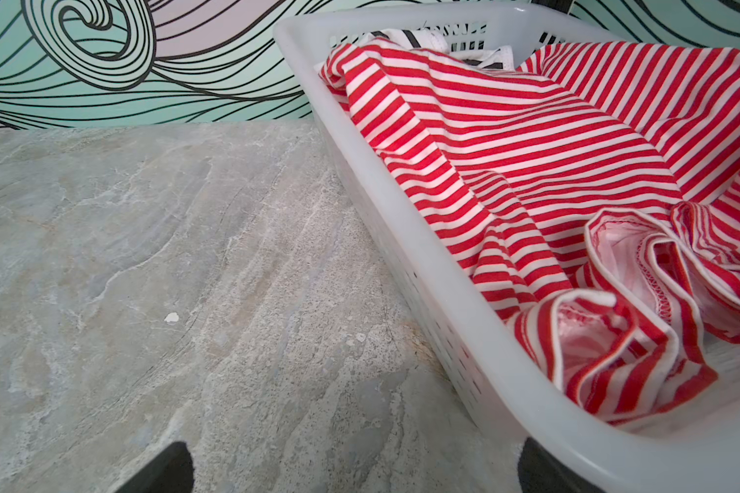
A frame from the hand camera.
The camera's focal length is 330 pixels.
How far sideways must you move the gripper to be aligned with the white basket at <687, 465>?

right 0.081 m

